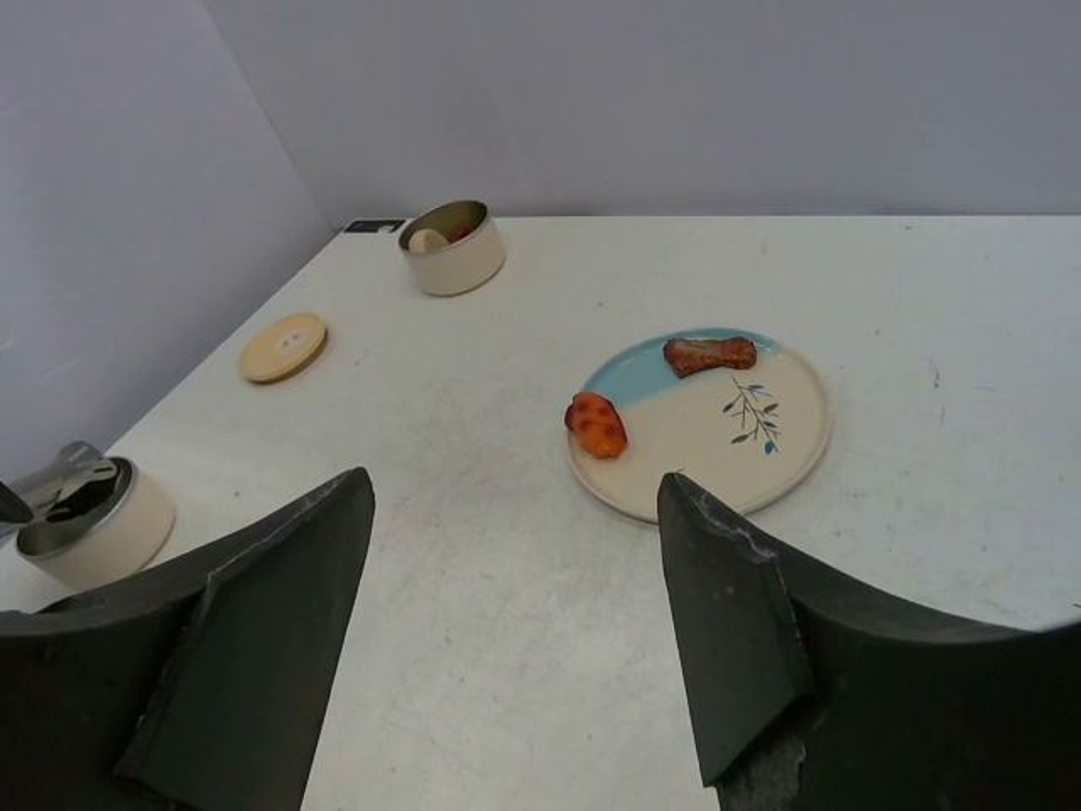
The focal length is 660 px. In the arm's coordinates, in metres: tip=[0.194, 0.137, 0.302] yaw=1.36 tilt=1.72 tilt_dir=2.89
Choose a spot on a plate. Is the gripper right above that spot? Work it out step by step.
Plate: pixel (745, 431)
Going straight down, the gripper lands: below the image
Offset right in the image ~ 0.082 m
Offset up in the image ~ 0.269 m
Image right, in the arm's axes = (cos(yaw), sin(yaw)) = (cos(1.36), sin(1.36)) = (0.209, 0.978)
Image up, in the arm's axes = (-sin(yaw), cos(yaw)) = (-0.978, 0.209)
Move = offset right * image right + offset up * image up = 0.082 * (0.209, 0.978) + 0.269 * (-0.978, 0.209) = (-0.246, 0.136) m
Goal = tip + move = (0.194, 0.137) + (-0.246, 0.136) = (-0.052, 0.273) m
Distance to move = sqrt((-0.246)**2 + 0.136**2) = 0.281 m
Lined up (within 0.02 m)? 0.281 >= 0.02, so no
